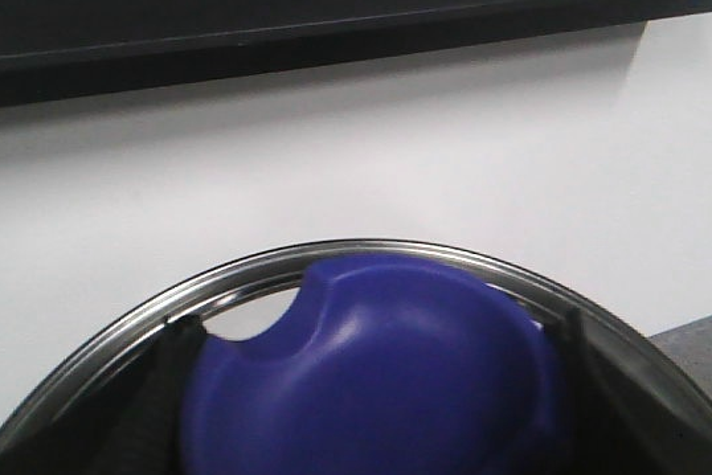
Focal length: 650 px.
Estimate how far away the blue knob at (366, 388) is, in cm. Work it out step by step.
Real span ≈ 5.3 cm
Opposite edges: (187, 388), (564, 388)
Span in the image = 564 - 187 = 377 px
Distance = focal length · real span / span in the image = 650 · 5.3 / 377 = 9.1 cm
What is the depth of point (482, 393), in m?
0.096
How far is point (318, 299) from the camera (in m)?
0.100
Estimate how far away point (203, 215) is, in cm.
40.3
